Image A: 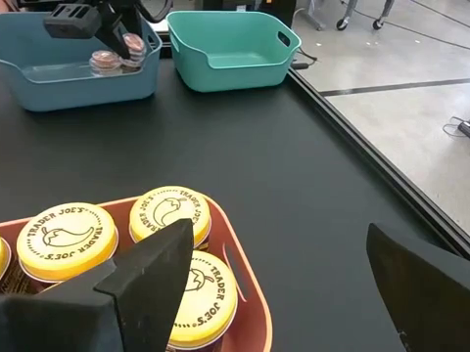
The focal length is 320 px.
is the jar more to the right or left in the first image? Left.
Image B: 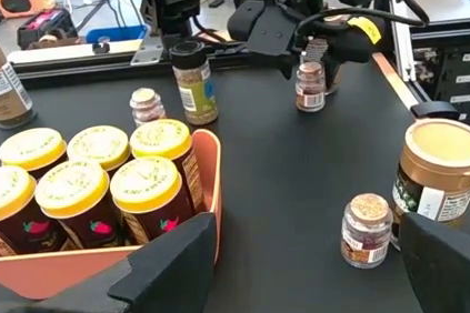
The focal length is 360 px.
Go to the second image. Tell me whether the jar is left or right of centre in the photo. Right.
